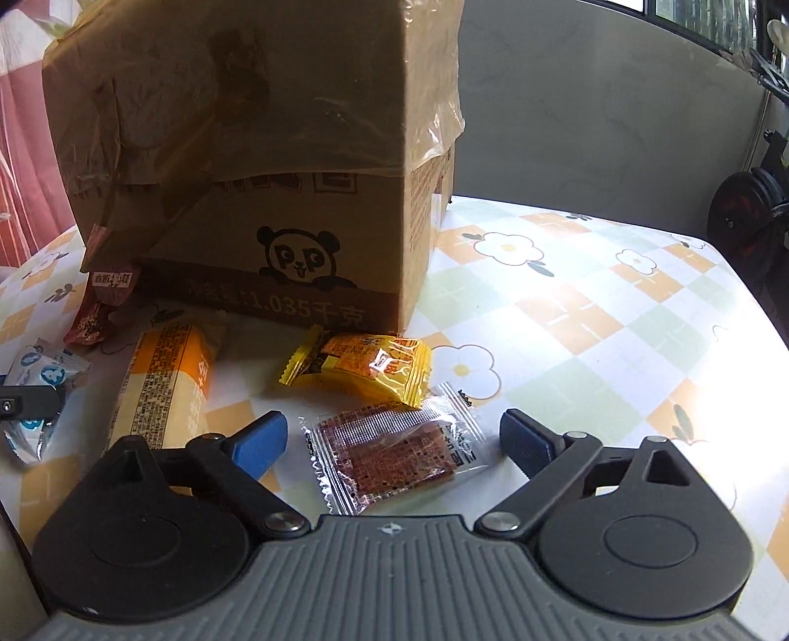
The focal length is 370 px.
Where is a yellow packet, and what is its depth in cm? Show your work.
Position in the image: (371, 366)
Edge pixels: (295, 352), (428, 376)
Apparent size = sqrt((428 - 295)^2 + (376 - 352)^2) = 135 px
Physical size ≈ 6.9 cm
Depth = focal length * physical size / apparent size = 370 * 6.9 / 135 = 18.9 cm
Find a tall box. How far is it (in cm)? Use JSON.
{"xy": [264, 152], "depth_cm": 14.1}
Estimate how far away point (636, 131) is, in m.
1.061
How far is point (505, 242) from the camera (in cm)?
29.2
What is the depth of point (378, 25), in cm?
9.9
